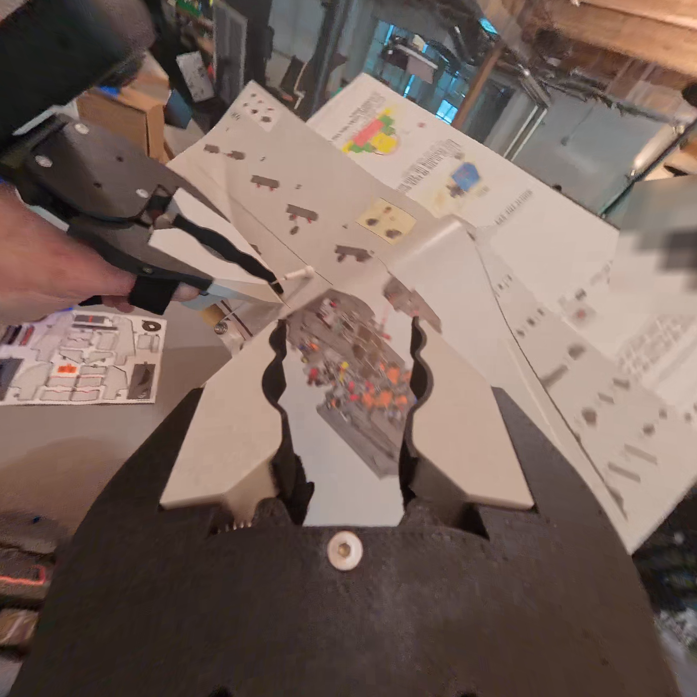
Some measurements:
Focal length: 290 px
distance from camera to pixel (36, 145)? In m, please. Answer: 0.15 metres
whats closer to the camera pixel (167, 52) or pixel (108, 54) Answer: Pixel (108, 54)
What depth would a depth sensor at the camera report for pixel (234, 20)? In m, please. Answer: 1.10 metres
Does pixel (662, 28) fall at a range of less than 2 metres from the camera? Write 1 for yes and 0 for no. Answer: 0
